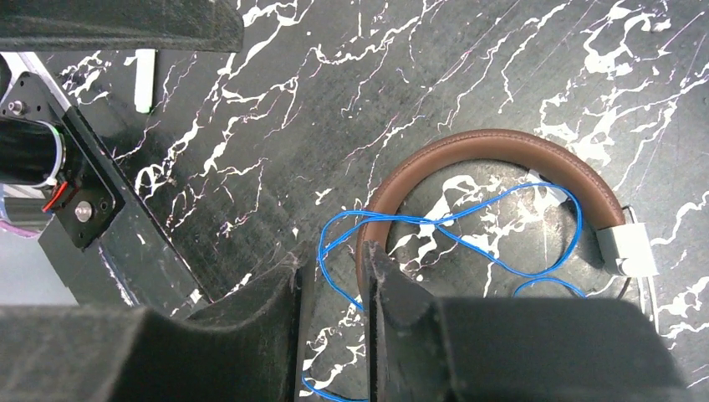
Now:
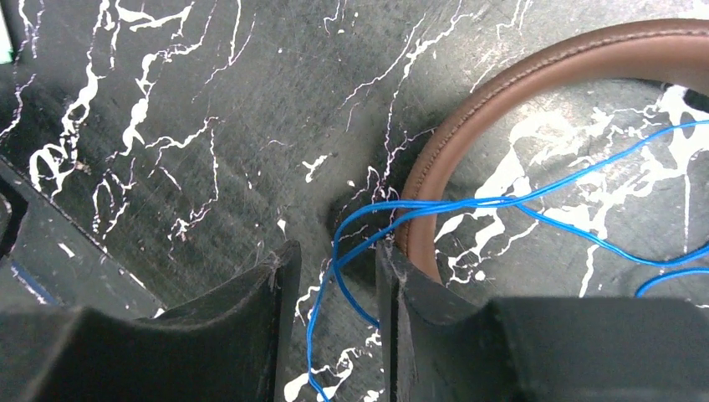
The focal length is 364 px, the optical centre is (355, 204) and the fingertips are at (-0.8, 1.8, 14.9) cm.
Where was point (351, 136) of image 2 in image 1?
[348, 178]
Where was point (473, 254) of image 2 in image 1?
[416, 262]
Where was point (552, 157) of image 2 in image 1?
[466, 202]
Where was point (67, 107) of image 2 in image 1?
[173, 142]
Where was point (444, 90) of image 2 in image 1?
[405, 156]
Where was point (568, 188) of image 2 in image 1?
[476, 223]
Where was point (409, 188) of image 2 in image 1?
[370, 207]
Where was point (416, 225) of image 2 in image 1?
[370, 228]
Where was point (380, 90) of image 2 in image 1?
[368, 152]
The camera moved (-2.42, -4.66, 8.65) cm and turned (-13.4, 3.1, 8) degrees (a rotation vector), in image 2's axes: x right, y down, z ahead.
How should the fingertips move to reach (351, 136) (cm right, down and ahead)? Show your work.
In image 1: (348, 178)
Lens distortion: small
With the camera's turn undone = (348, 178) rotated by (13.4, -3.1, -8) degrees = (318, 92)
Shift in y = 92 - 136 = -44 px
Pixels from centre = 92 - 204 = -112 px
Depth = (focal length · move down - pixels from centre · move ahead) / shift = (364 · (-4.66) - (-112) · 8.65) / (-44) = (-1696.24 - (-968.8)) / (-44) = -727.44 / (-44) = 16.5 cm
Right of the camera = (x - centre x) · depth / focal length = (351 - 355) · 16.5 / 364 = -0.2 cm
Down from the camera = (y - centre y) · depth / focal length = (136 - 204) · 16.5 / 364 = -3.1 cm
Offset = (right, down, depth) - fingertips = (-0.2, -3.1, 16.5) - (-0.8, 1.8, 14.9) = (0.6, -4.9, 1.6) cm
Is that point where the fingertips would close? no
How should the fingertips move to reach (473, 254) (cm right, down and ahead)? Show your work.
In image 1: (416, 262)
Lens distortion: small
With the camera's turn undone = (416, 262) rotated by (13.4, -3.1, -8) degrees = (397, 169)
Shift in y = 169 - 254 = -85 px
Pixels from centre = 169 - 204 = -35 px
Depth = (focal length · move down - pixels from centre · move ahead) / shift = (364 · (-4.66) - (-35) · 8.65) / (-85) = (-1696.24 - (-302.75)) / (-85) = -1393.49 / (-85) = 16.4 cm
Right of the camera = (x - centre x) · depth / focal length = (473 - 355) · 16.4 / 364 = 5.3 cm
Down from the camera = (y - centre y) · depth / focal length = (254 - 204) · 16.4 / 364 = 2.3 cm
Offset = (right, down, depth) - fingertips = (5.3, 2.3, 16.4) - (-0.8, 1.8, 14.9) = (6.1, 0.5, 1.5) cm
Is that point where the fingertips would close? no
